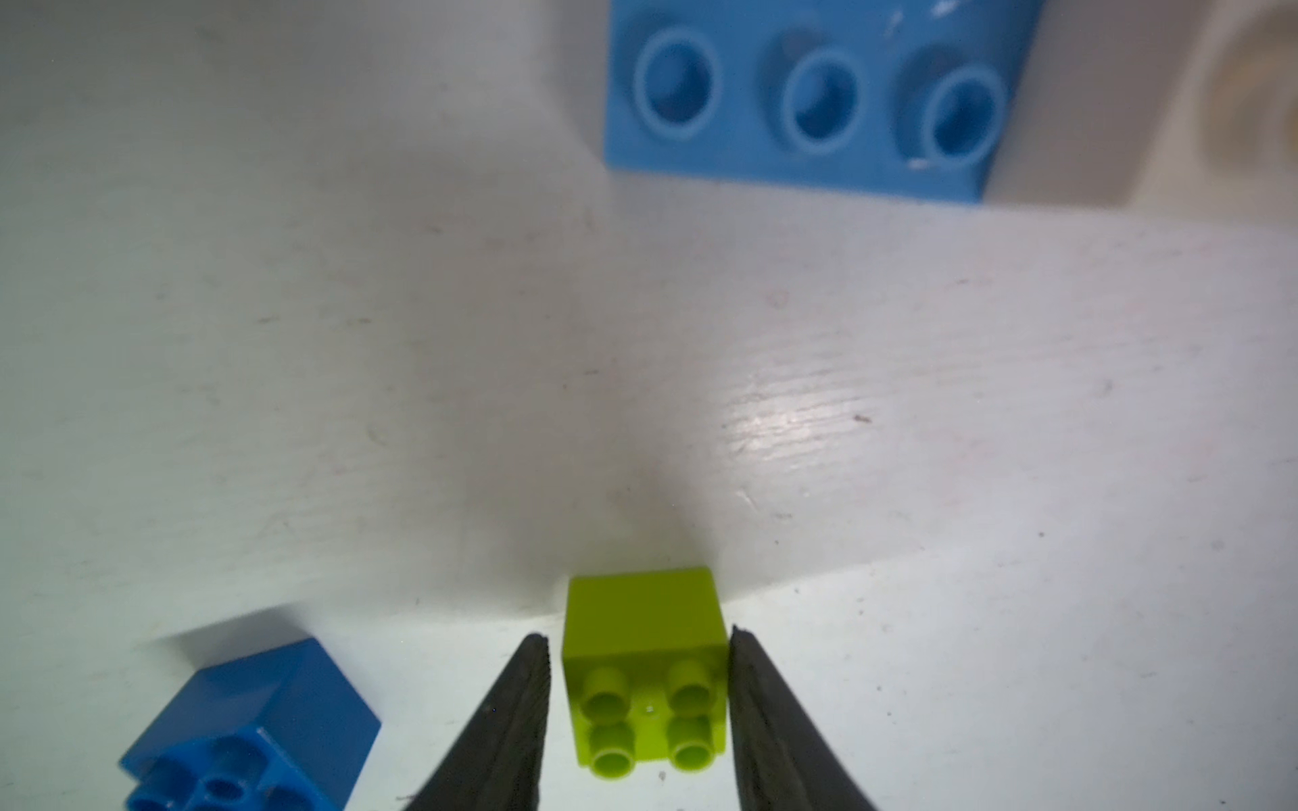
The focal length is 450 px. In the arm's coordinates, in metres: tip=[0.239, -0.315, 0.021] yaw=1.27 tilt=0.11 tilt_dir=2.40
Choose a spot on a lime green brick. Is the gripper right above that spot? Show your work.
Lime green brick: pixel (643, 674)
Where the gripper would land: (644, 657)
Gap right in the image ≈ -0.001 m
Gap up in the image ≈ 0.005 m (measured parallel to the ground, though from here the point appears below the landing spot)
Image right, in the arm's axes = (cos(yaw), sin(yaw)) = (cos(1.27), sin(1.27)) = (0.296, 0.955)
Image up, in the arm's axes = (-sin(yaw), cos(yaw)) = (-0.955, 0.296)
Move = gap right × image right + gap up × image up = -0.001 × (0.296, 0.955) + 0.005 × (-0.955, 0.296) = (-0.005, 0.001) m
Goal = tip + move = (0.239, -0.315) + (-0.005, 0.001) = (0.234, -0.314) m
Length of the move = √((-0.005)² + 0.001²) = 0.005 m
Lined up (within 0.02 m)? 0.005 < 0.02, so yes
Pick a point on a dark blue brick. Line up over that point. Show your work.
Dark blue brick: pixel (253, 729)
Where the gripper would land: (644, 657)
Gap right in the image ≈ -0.077 m
Gap up in the image ≈ -0.006 m
Image right, in the arm's axes = (cos(yaw), sin(yaw)) = (cos(1.27), sin(1.27)) = (0.296, 0.955)
Image up, in the arm's axes = (-sin(yaw), cos(yaw)) = (-0.955, 0.296)
Move = gap right × image right + gap up × image up = -0.077 × (0.296, 0.955) + (-0.006) × (-0.955, 0.296) = (-0.017, -0.075) m
Goal = tip + move = (0.239, -0.315) + (-0.017, -0.075) = (0.222, -0.390) m
Length of the move = √((-0.017)² + (-0.075)²) = 0.077 m
Already lined up (within 0.02 m)? 0.077 ≥ 0.02, so no
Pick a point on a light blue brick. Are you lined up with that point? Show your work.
Light blue brick: pixel (808, 99)
Where the gripper would land: (644, 657)
Gap right in the image ≈ 0.024 m
Gap up in the image ≈ 0.095 m
Image right, in the arm's axes = (cos(yaw), sin(yaw)) = (cos(1.27), sin(1.27)) = (0.296, 0.955)
Image up, in the arm's axes = (-sin(yaw), cos(yaw)) = (-0.955, 0.296)
Move = gap right × image right + gap up × image up = 0.024 × (0.296, 0.955) + 0.095 × (-0.955, 0.296) = (-0.084, 0.051) m
Goal = tip + move = (0.239, -0.315) + (-0.084, 0.051) = (0.155, -0.264) m
Length of the move = √((-0.084)² + 0.051²) = 0.098 m
Lined up (within 0.02 m)? 0.098 ≥ 0.02, so no
